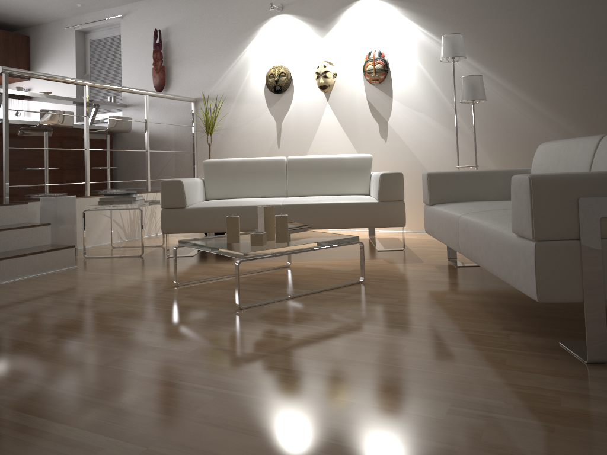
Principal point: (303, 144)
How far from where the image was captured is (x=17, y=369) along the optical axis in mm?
1689

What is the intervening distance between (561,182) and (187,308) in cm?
167

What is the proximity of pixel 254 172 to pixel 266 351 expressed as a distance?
2674 mm

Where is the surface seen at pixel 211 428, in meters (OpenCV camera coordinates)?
(-0.22, 0.69, 1.26)

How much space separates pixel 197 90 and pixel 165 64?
590mm

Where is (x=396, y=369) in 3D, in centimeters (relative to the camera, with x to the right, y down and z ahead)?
(28, 69, 159)

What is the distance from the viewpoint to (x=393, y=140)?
16.2 ft

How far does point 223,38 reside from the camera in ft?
19.3

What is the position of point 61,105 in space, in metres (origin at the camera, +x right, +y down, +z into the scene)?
(-3.31, -0.54, 7.11)

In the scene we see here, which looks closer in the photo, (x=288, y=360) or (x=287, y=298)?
(x=288, y=360)

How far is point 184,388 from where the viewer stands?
1.50 metres

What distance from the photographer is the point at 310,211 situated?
3.73 meters

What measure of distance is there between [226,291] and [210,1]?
4.15 meters

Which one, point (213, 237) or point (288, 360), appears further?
point (213, 237)

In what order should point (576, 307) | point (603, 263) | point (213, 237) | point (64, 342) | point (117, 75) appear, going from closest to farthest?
point (603, 263) < point (64, 342) < point (576, 307) < point (213, 237) < point (117, 75)

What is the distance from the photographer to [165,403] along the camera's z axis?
140 cm

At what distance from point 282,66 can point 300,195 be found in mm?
1719

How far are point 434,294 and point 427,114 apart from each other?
259 cm

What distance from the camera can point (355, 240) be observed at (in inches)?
110

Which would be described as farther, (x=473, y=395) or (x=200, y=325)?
(x=200, y=325)

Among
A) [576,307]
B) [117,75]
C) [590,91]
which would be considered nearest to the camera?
[576,307]

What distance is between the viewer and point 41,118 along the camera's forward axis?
503 centimetres

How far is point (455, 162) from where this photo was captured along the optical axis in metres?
4.68
